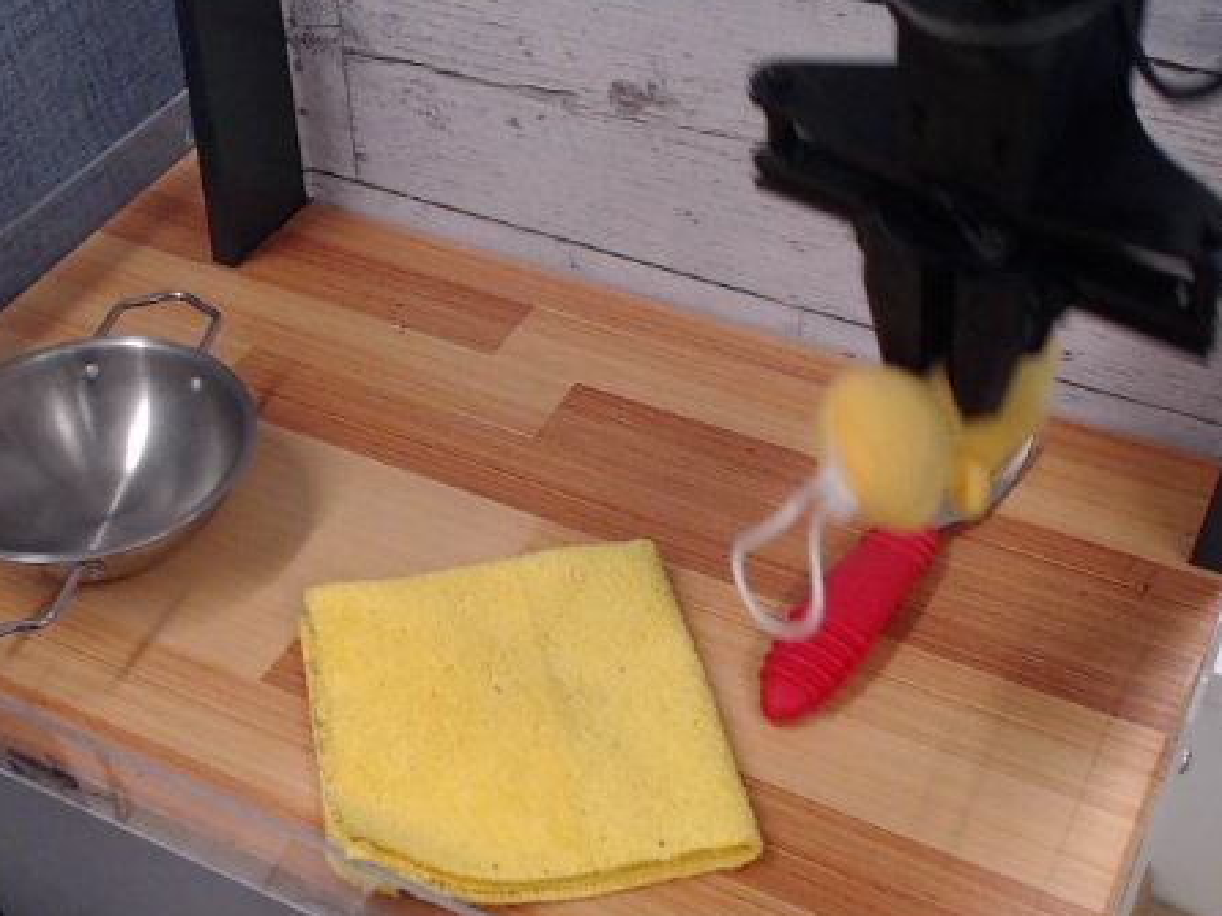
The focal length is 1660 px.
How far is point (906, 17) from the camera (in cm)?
28.2
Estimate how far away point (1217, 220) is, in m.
0.302
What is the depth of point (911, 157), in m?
0.318
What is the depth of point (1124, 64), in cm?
32.1
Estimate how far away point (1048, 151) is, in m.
0.305
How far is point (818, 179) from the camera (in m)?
0.350
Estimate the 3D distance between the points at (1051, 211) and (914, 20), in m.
0.051
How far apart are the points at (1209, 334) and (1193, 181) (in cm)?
2.9
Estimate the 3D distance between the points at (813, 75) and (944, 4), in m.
0.062
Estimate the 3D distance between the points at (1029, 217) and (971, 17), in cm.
4.8
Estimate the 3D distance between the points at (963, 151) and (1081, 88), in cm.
2.4
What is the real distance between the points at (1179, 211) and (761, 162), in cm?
9.0
